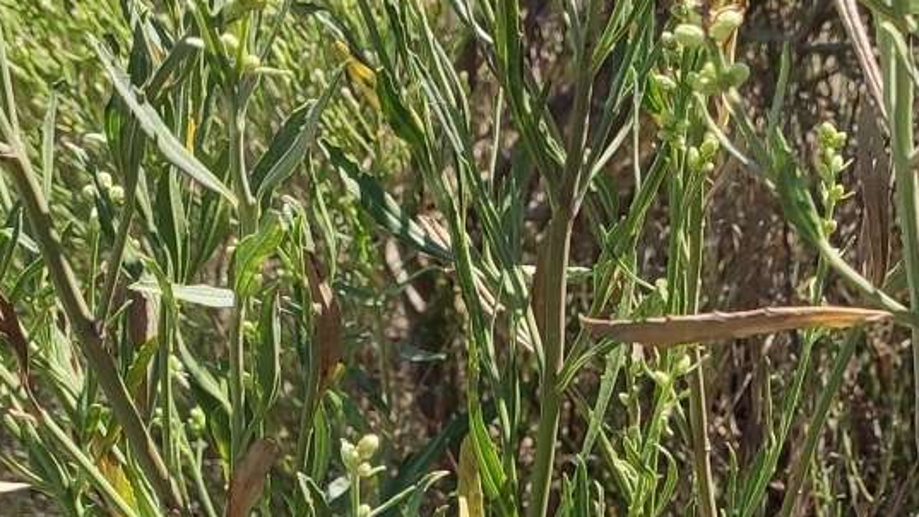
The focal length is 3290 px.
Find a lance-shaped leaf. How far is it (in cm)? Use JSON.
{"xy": [731, 324], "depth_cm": 76.2}
